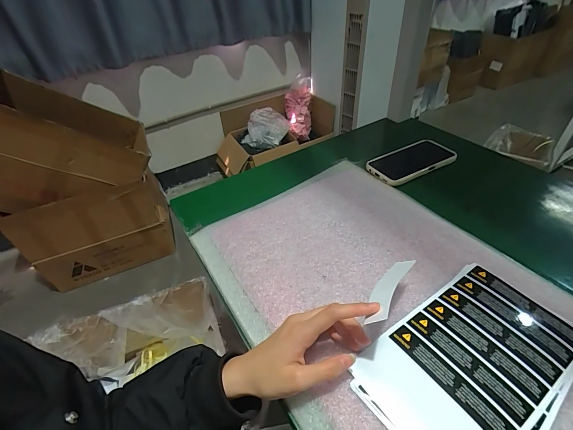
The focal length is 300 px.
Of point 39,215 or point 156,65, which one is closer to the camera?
point 39,215

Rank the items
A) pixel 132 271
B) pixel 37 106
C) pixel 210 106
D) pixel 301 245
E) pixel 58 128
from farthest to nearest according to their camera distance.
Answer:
pixel 210 106 → pixel 132 271 → pixel 37 106 → pixel 58 128 → pixel 301 245

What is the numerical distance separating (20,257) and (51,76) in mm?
894

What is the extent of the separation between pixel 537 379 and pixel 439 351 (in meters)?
0.09

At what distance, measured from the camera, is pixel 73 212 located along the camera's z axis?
119.3 cm

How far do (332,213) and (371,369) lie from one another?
235 mm

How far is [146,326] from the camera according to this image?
2.798ft

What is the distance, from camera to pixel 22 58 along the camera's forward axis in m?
1.20

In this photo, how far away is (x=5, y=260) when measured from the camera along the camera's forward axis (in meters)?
1.48

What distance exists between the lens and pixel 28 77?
1225 millimetres

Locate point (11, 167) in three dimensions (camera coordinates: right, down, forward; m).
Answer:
(-0.958, -0.163, 1.047)

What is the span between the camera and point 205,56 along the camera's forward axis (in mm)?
1531

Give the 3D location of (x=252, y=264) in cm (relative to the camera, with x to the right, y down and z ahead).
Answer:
(-4.5, 6.7, 40.6)

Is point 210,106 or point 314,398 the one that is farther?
point 210,106

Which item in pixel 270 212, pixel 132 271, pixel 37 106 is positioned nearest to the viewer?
pixel 270 212

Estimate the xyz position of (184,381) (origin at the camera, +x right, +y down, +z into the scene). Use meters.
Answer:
(-0.100, 0.162, 0.293)

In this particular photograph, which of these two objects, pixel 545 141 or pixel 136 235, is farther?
pixel 545 141

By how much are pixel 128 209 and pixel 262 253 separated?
41.26 inches

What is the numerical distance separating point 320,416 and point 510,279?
0.28 m

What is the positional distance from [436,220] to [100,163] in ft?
3.93

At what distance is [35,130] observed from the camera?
40.69 inches

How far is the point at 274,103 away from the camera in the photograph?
6.428 feet

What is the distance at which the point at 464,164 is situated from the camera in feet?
1.90
